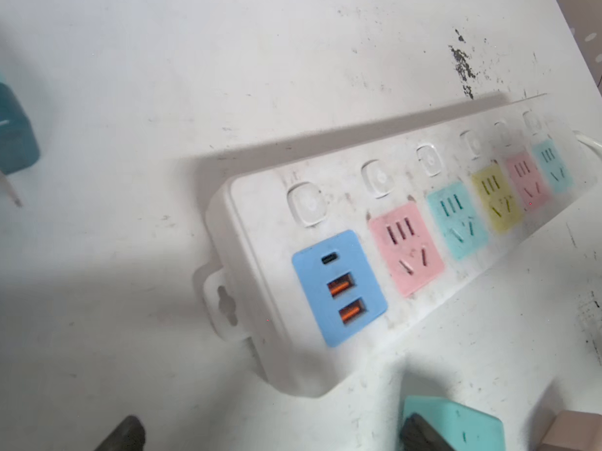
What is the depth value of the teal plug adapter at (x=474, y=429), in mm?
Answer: About 143 mm.
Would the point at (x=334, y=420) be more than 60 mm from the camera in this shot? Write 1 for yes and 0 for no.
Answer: 1
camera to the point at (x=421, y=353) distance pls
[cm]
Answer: I'd say 17.5 cm.
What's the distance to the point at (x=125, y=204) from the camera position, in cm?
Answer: 12.3 cm, roughly.
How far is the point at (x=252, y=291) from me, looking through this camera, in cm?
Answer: Its depth is about 11.1 cm.
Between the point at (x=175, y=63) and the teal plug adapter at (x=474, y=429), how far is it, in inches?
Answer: Roughly 7.9 in.
